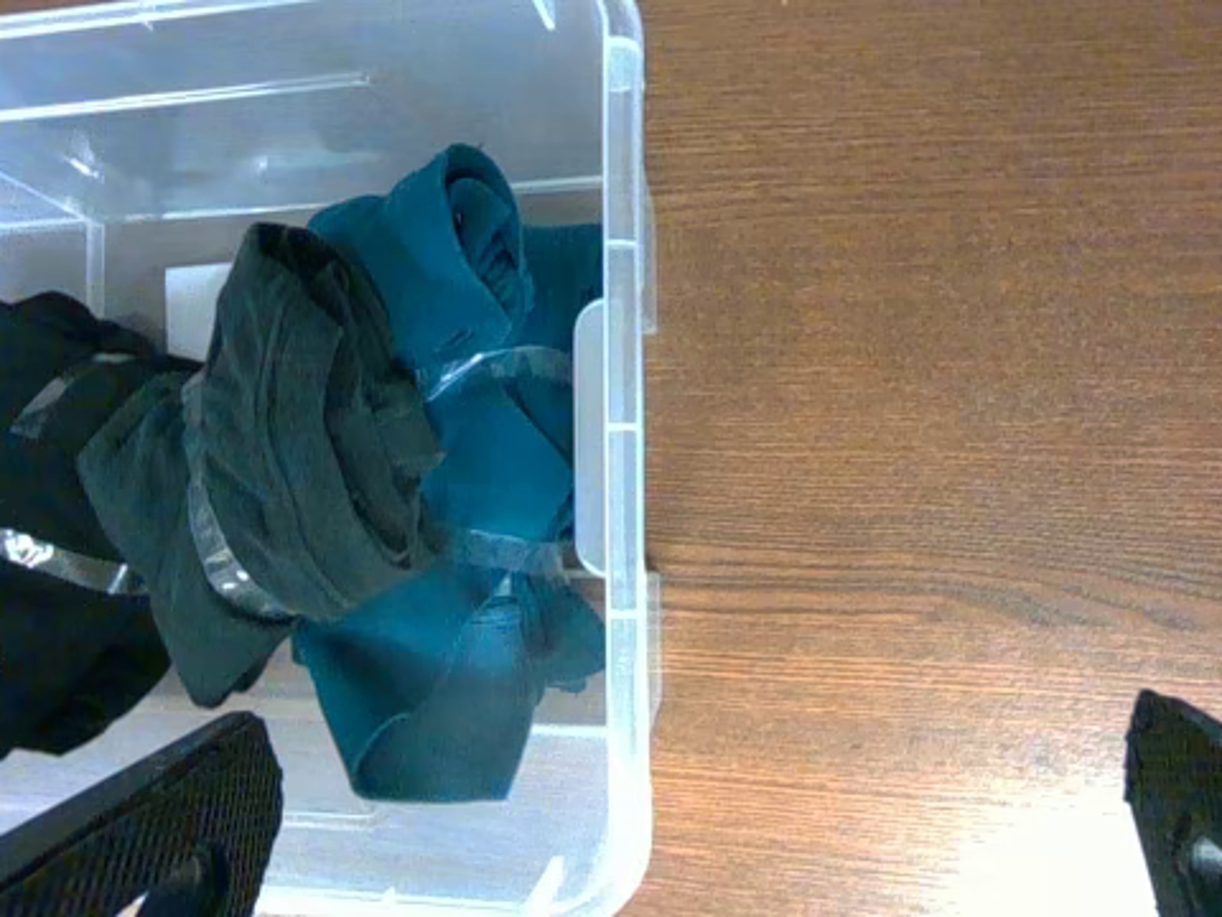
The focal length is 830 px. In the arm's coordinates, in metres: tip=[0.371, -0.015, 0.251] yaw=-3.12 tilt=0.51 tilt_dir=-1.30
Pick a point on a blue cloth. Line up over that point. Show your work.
Blue cloth: pixel (434, 666)
Going straight down, the gripper lands at: (754, 579)
Offset right in the picture ≈ -0.111 m
Offset up in the picture ≈ -0.028 m
Picture right, in the arm's axes = (cos(yaw), sin(yaw)) = (cos(-3.12), sin(-3.12)) = (-1.000, -0.022)
Picture up, in the arm's axes = (-sin(yaw), cos(yaw)) = (0.022, -1.000)
Move = offset right * picture right + offset up * picture up = -0.111 * (-1.000, -0.022) + (-0.028) * (0.022, -1.000) = (0.110, 0.030) m
Goal = tip + move = (0.371, -0.015) + (0.110, 0.030) = (0.481, 0.015) m
Length of the move = sqrt(0.110^2 + 0.030^2) = 0.114 m
Lined up already (within 0.02 m)? 0.114 >= 0.02, so no
